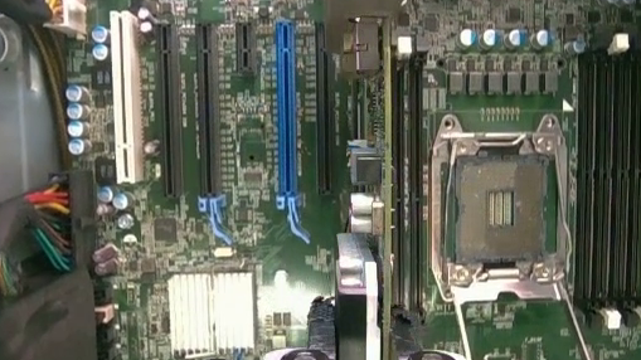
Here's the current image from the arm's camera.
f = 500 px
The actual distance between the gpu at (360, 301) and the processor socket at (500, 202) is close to 167 millimetres.
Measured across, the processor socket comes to 77 millimetres.
